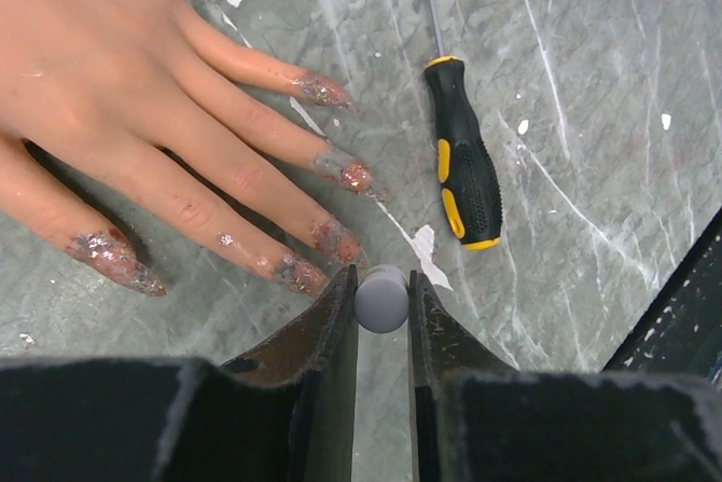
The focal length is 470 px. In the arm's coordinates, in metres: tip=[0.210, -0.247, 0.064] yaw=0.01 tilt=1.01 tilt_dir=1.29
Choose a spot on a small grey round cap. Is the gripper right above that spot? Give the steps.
Small grey round cap: pixel (380, 298)
Spot straight below the gripper: (341, 273)
Offset right in the image ≈ -0.011 m (as if seen from straight overhead; perspective puts the point's pixel right of the landing spot)
Offset up in the image ≈ -0.003 m
Image right, in the arm's axes = (cos(yaw), sin(yaw)) = (cos(0.01), sin(0.01)) = (1.000, 0.010)
Image up, in the arm's axes = (-sin(yaw), cos(yaw)) = (-0.010, 1.000)
Move = offset right × image right + offset up × image up = -0.011 × (1.000, 0.010) + (-0.003) × (-0.010, 1.000) = (-0.011, -0.003) m
Target = tip + move = (0.210, -0.247) + (-0.011, -0.003) = (0.199, -0.250) m
Distance to move = √((-0.011)² + (-0.003)²) = 0.011 m
Lined up (within 0.02 m)? 0.011 < 0.02, so yes
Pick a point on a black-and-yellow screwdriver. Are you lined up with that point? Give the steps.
Black-and-yellow screwdriver: pixel (470, 190)
Spot straight below the gripper: (341, 273)
Offset right in the image ≈ 0.048 m
Offset up in the image ≈ 0.036 m
Image right, in the arm's axes = (cos(yaw), sin(yaw)) = (cos(0.01), sin(0.01)) = (1.000, 0.010)
Image up, in the arm's axes = (-sin(yaw), cos(yaw)) = (-0.010, 1.000)
Move = offset right × image right + offset up × image up = 0.048 × (1.000, 0.010) + 0.036 × (-0.010, 1.000) = (0.048, 0.036) m
Target = tip + move = (0.210, -0.247) + (0.048, 0.036) = (0.258, -0.211) m
Distance to move = √(0.048² + 0.036²) = 0.060 m
Lined up (within 0.02 m)? 0.060 ≥ 0.02, so no
